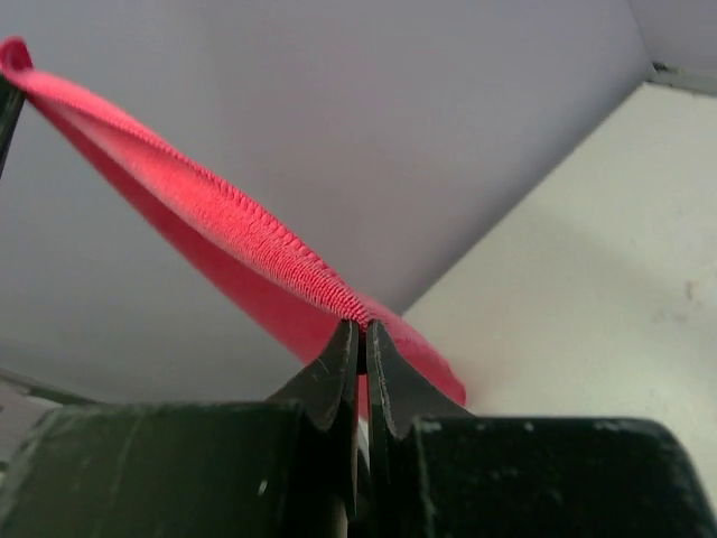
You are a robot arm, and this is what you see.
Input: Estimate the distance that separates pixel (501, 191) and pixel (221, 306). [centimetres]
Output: Roughly 49.8 cm
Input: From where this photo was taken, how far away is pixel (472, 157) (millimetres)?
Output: Roughly 693 mm
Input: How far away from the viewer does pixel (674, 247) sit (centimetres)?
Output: Roughly 52.9 cm
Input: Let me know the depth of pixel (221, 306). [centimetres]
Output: Roughly 69.8 cm
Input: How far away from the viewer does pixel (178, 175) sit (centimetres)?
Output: Roughly 18.4 cm
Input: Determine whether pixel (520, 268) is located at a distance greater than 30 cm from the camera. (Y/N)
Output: Y
